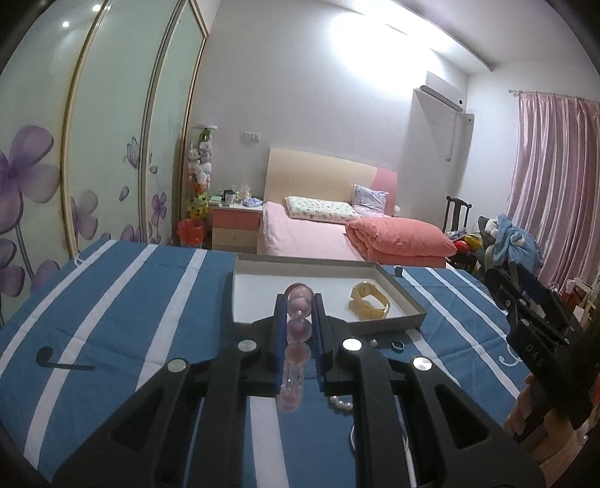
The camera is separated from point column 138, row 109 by 96.0 cm.
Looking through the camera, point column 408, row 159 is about 244.0 cm away.
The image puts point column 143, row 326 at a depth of 25.9 cm.
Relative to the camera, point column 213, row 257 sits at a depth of 49.5 cm.
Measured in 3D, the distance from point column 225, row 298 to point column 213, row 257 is 15.9 cm.
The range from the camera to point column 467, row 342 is 32.3 cm.
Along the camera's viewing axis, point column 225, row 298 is 36.7 cm out.
